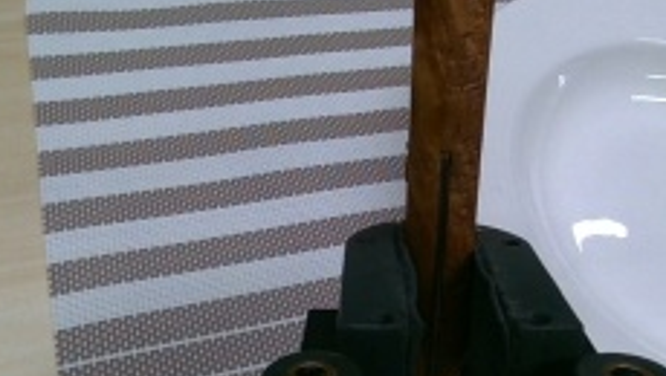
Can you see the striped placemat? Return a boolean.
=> True
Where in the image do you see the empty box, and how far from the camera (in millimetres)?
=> I don't see an empty box.
